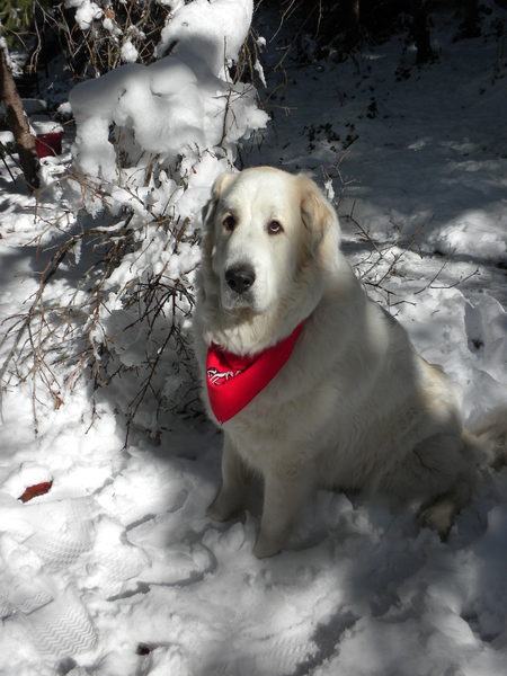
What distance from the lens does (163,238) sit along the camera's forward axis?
9.68 ft

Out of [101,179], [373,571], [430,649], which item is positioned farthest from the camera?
[101,179]

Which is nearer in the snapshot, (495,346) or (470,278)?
(495,346)

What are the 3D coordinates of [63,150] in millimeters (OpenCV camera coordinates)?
(-2962, -2927, 7660)

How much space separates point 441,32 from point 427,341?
33.8 feet

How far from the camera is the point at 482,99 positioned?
8102 millimetres

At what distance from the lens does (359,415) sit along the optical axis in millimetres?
2295

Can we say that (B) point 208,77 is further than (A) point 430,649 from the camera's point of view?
Yes

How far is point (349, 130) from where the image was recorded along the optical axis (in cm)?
784

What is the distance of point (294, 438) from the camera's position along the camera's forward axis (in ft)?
6.97

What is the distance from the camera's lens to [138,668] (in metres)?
1.80

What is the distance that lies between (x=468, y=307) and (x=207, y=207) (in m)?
2.45

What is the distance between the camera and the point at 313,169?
7117 millimetres

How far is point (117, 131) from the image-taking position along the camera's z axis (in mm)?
3014

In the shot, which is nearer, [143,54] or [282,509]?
[282,509]

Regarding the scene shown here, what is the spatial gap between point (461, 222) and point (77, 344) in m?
3.92

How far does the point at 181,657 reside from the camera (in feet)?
5.92

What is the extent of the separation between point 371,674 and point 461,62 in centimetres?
1059

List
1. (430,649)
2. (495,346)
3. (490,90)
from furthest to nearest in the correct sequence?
(490,90), (495,346), (430,649)

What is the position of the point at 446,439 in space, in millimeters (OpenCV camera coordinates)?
(930, 491, 2363)

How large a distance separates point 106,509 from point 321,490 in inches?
43.2

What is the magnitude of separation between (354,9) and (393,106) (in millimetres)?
3052

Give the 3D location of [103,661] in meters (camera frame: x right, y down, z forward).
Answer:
(-0.56, 1.20, 1.82)
